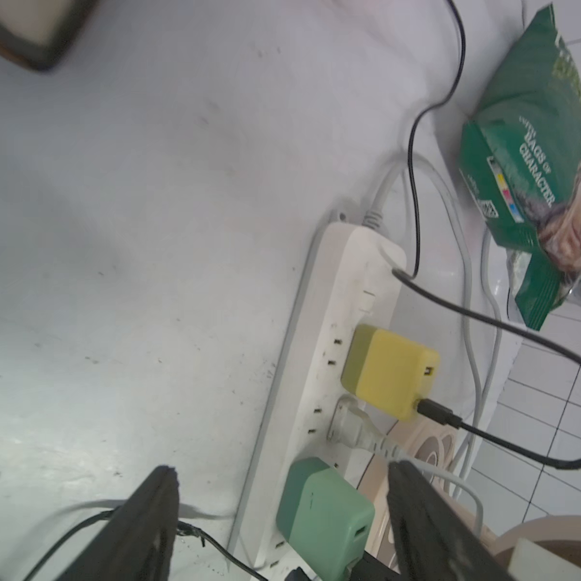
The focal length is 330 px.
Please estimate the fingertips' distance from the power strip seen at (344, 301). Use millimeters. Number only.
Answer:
127
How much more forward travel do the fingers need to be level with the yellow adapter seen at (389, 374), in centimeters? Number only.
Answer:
9.1
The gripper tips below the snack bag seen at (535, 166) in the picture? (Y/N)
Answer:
Y
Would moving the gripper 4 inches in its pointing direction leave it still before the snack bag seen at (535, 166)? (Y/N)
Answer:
Y
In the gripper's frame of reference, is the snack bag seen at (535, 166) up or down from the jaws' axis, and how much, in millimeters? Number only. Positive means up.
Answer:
+57
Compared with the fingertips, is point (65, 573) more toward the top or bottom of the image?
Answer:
bottom
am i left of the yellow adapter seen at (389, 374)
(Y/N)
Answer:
Y
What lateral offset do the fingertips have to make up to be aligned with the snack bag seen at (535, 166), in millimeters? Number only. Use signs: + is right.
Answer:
+193
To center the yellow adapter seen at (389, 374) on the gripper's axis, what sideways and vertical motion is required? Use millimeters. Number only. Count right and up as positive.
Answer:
[+74, -43]
